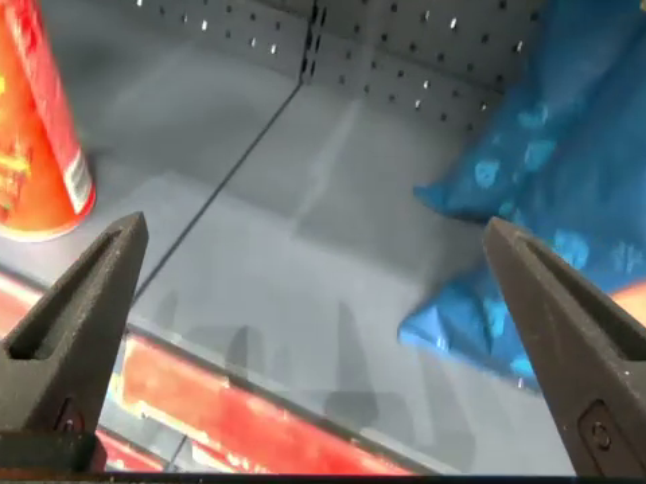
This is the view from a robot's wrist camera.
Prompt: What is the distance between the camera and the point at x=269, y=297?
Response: 28.3 centimeters

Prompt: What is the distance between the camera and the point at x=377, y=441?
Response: 24.4 centimeters

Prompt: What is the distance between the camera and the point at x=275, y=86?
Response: 42.2 centimeters

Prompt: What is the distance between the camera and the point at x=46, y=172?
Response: 24.0 centimeters

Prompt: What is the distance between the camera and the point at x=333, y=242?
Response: 32.0 centimeters

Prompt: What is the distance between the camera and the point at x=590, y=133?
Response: 21.7 centimeters

